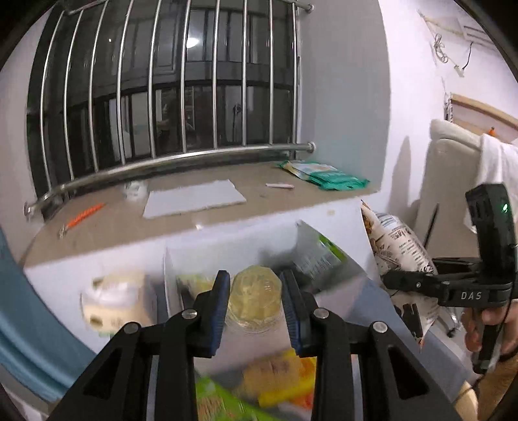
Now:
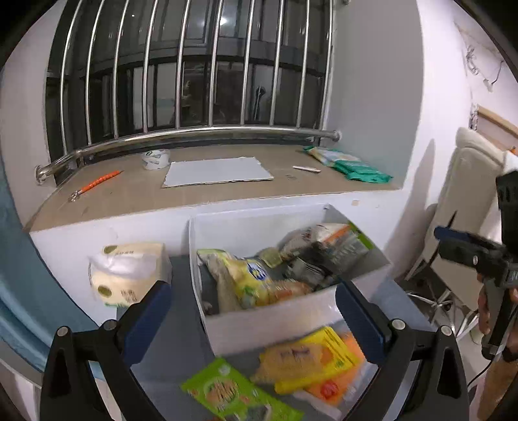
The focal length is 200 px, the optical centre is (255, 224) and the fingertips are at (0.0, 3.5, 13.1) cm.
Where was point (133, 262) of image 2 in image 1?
[118, 293]
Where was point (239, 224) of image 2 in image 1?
[213, 250]
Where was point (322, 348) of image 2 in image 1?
[302, 359]
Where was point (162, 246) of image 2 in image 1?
[144, 276]
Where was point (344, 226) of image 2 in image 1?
[317, 241]
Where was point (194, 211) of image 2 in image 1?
[172, 240]
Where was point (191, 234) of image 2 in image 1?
[166, 265]
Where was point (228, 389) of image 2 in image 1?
[215, 405]
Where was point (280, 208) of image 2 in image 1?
[252, 230]
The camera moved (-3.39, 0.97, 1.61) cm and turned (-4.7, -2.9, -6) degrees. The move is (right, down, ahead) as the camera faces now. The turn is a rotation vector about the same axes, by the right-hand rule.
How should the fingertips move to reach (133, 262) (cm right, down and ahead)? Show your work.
Same point in image 1: (118, 293)
Lens distortion: too large to triangulate
Depth ~ 26.4 cm
Right of the camera ~ -18.9 cm
Down from the camera ~ 6.0 cm
From the fingertips = (right, down, depth) - fingertips = (-18.9, 6.0, 26.4) - (0.0, 3.5, 13.1) = (-18.9, 2.5, 13.3) cm
Between the fingers? no
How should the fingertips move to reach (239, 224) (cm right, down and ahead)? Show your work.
Same point in image 1: (213, 250)
Lens distortion: small
Corrected for the turn = (213, 250) rotated by (4.7, 2.9, 6) degrees = (222, 229)
Disparity in x = 222 - 239 = -17 px
Pixels from centre = 222 - 255 = -33 px
Depth = (focal length * move right - pixels from centre * move ahead) / disparity = (200 * (-3.39) - (-33) * 1.61) / (-17) = (-678 - (-53.13)) / (-17) = -624.87 / (-17) = 36.8 cm
Right of the camera = (x - centre x) * depth / focal length = (239 - 255) * 36.8 / 200 = -2.9 cm
Down from the camera = (y - centre y) * depth / focal length = (224 - 224) * 36.8 / 200 = 0.0 cm
From the fingertips = (right, down, depth) - fingertips = (-2.9, 0.0, 36.8) - (0.0, 3.5, 13.1) = (-2.9, -3.5, 23.7) cm
Between the fingers? no
